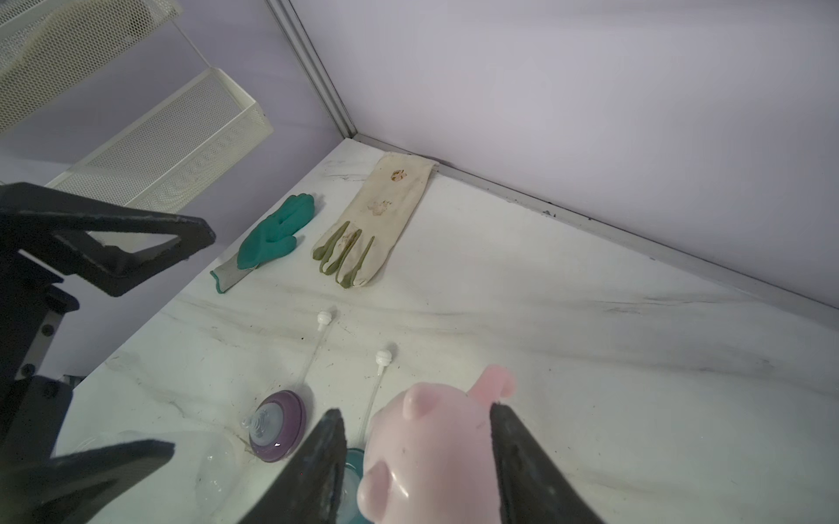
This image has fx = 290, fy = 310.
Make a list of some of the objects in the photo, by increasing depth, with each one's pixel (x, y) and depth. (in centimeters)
- white ball-tipped stick: [383, 358], 33.4 cm
- purple round container: [286, 405], 33.5 cm
- beige glove: [354, 249], 45.8 cm
- white mesh basket: [161, 161], 49.7 cm
- green glove: [272, 239], 54.0 cm

